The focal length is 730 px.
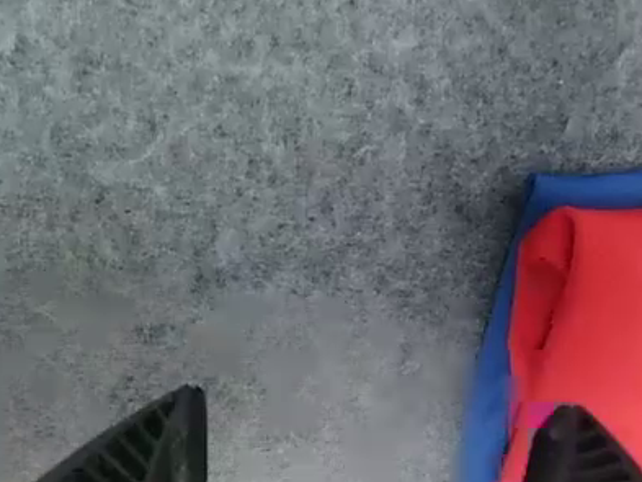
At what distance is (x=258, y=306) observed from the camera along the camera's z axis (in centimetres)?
21.2

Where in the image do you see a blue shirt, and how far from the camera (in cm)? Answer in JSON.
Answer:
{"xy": [494, 420], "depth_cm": 24.0}

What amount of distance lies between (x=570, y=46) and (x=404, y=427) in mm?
126

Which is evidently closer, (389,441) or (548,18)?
(548,18)

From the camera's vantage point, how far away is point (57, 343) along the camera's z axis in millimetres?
198

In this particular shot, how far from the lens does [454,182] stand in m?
0.22

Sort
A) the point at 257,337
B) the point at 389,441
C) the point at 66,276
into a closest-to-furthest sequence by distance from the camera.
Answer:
the point at 66,276, the point at 257,337, the point at 389,441

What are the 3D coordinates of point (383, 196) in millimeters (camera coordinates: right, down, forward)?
(18, -13, 213)

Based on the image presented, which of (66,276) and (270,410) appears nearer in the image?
(66,276)

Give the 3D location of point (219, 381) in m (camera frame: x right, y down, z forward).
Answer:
(-0.030, 0.042, 0.217)

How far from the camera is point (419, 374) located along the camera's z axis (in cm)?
23.8

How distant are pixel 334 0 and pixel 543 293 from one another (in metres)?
0.10

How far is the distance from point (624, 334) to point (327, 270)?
0.260 ft

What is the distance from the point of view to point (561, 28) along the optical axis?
0.21 m

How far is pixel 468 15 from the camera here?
0.20 meters

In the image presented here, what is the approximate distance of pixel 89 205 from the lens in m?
0.19

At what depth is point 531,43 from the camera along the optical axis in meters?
0.21

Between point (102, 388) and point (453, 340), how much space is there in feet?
0.36
